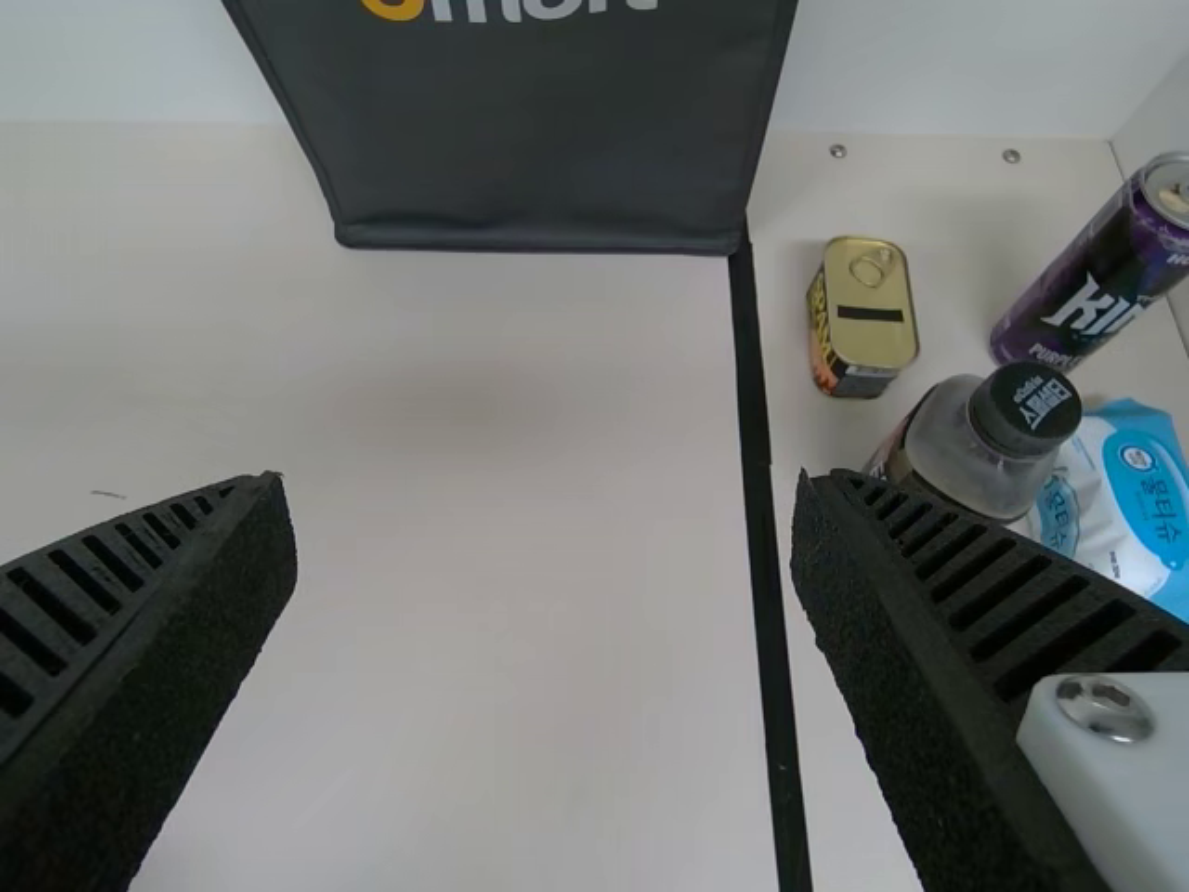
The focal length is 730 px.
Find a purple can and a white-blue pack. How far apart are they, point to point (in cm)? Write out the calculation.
Purple can: pixel (1124, 261), depth ~ 39.8 cm
White-blue pack: pixel (1111, 502), depth ~ 41.4 cm
Offset in the image plane ~ 13.5 cm
Depth offset = 41.4 - 39.8 = 1.6 cm
Straight-line distance = sqrt(offset in the image plane**2 + depth offset**2) = sqrt(13.5**2 + 1.6**2) = 13.6 cm
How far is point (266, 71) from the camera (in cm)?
41.6
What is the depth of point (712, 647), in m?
0.43
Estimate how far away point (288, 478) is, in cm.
46.6
